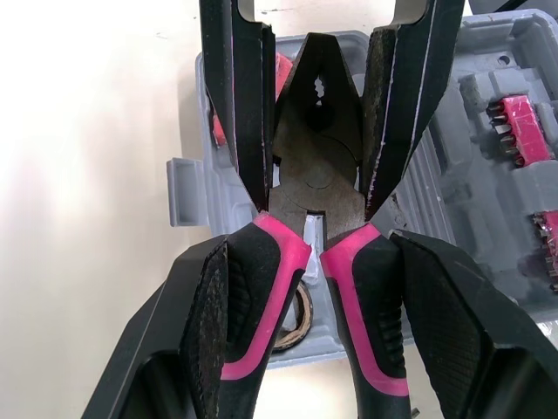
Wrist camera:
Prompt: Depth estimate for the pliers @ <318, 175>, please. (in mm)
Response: Approximately 92 mm.

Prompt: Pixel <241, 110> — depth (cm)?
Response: Approximately 7.9 cm.

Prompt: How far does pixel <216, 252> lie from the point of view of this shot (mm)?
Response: Approximately 85 mm.

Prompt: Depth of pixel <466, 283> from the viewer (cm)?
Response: Approximately 6.8 cm.

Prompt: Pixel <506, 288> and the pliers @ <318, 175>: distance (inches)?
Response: Approximately 6.7 in.

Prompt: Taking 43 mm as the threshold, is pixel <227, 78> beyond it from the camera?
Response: Yes.

